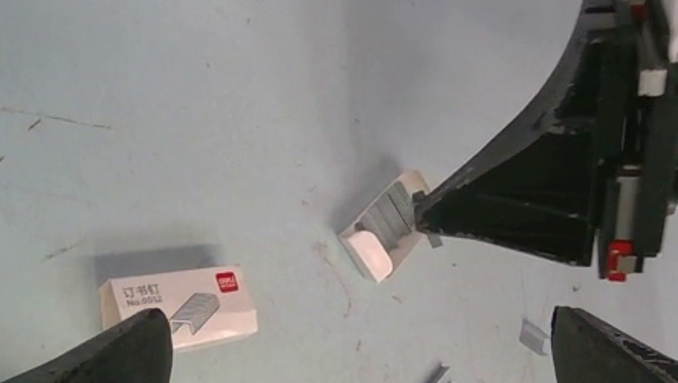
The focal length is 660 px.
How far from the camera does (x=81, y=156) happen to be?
10.06 inches

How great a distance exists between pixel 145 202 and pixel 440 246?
0.585 feet

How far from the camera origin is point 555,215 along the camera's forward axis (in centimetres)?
27.7

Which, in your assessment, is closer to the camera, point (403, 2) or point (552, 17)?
point (403, 2)

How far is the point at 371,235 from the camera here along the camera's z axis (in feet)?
1.06

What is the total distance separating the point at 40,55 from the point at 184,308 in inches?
4.29

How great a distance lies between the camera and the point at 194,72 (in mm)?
297

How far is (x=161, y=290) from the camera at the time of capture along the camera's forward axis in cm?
24.5

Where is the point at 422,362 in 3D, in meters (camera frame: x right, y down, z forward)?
(0.046, 0.094, 0.352)

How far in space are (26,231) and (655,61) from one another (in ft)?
0.73

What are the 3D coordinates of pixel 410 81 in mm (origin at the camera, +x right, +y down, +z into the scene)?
(43, -64, 392)

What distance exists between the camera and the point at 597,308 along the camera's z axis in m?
0.48

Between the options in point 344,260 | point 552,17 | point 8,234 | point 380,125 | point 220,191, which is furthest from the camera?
point 552,17

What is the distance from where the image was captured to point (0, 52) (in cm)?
24.5

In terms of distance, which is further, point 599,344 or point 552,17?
point 552,17

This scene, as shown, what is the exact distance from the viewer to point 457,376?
369 millimetres

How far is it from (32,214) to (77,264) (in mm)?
24

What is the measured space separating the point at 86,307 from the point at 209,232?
0.06 m

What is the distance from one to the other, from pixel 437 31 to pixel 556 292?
0.20 meters

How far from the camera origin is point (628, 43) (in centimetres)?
22.4

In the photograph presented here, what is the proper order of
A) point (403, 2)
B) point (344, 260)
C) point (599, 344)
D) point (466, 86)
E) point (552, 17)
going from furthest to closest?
point (552, 17) > point (466, 86) > point (403, 2) > point (344, 260) > point (599, 344)

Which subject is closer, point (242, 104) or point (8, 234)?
point (8, 234)

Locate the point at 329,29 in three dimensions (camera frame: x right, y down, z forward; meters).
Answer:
(-0.005, -0.085, 0.356)
